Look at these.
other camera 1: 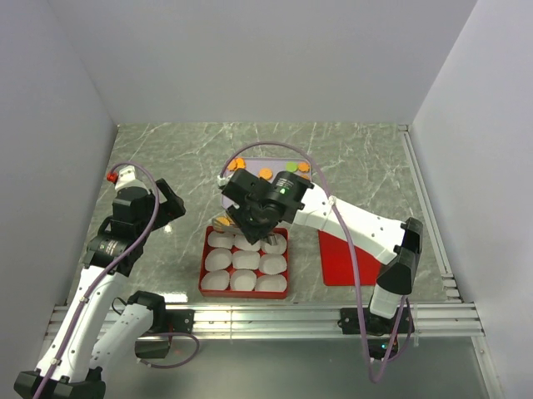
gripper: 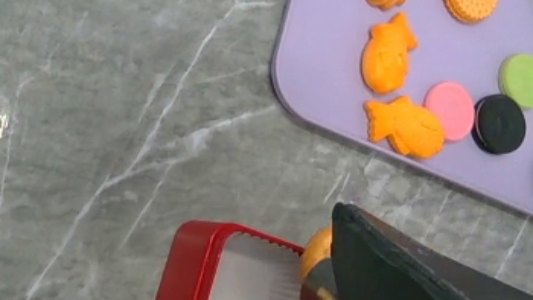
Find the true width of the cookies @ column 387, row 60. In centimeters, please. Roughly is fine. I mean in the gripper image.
3 cm

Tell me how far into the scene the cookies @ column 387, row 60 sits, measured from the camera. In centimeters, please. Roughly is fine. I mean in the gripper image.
41 cm

